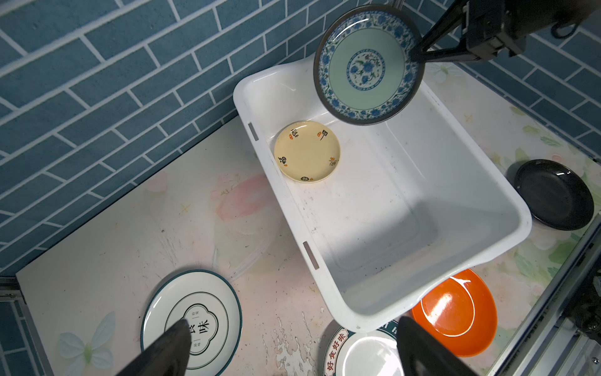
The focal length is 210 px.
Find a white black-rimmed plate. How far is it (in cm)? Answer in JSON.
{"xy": [197, 296], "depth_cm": 40.3}
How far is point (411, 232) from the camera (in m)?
0.43
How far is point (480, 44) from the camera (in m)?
0.20
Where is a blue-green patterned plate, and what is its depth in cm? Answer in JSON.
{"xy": [366, 76], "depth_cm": 30.7}
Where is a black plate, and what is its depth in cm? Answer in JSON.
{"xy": [537, 179], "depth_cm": 46.5}
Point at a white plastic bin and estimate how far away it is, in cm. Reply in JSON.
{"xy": [416, 212], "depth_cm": 44.6}
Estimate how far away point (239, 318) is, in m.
0.38
